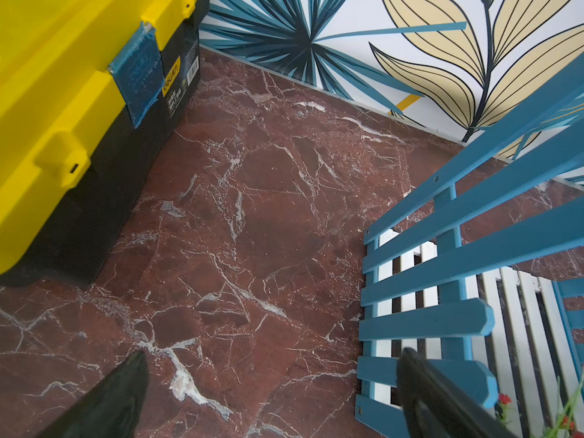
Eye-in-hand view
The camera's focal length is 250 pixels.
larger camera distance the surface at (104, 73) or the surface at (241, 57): The surface at (241, 57).
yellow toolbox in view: 1.
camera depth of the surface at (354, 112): 46 centimetres.
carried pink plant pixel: Not found.
